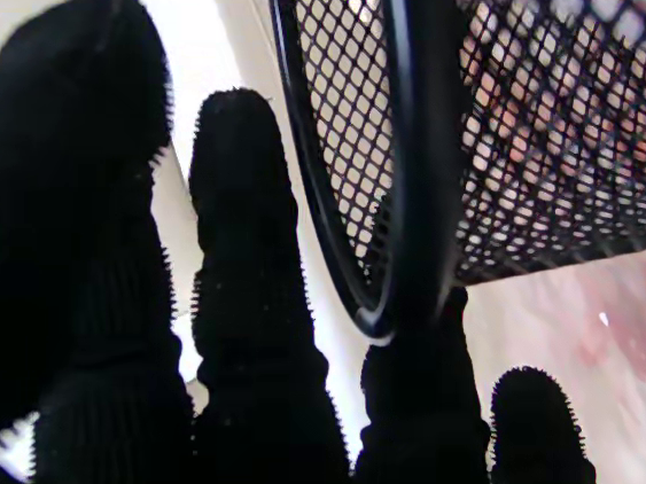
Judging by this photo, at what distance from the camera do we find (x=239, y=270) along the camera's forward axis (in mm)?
110

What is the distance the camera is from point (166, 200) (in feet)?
1.249

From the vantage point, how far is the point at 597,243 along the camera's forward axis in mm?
99

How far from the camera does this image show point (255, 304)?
10.8 centimetres

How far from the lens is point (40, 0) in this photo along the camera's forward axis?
1.298 ft

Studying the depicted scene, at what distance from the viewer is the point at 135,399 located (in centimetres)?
9.9

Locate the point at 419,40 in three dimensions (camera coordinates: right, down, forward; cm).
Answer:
(0.9, -2.0, 6.1)

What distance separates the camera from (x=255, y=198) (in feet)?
0.366

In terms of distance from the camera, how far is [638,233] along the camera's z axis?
0.099 metres

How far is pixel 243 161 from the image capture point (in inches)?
4.36
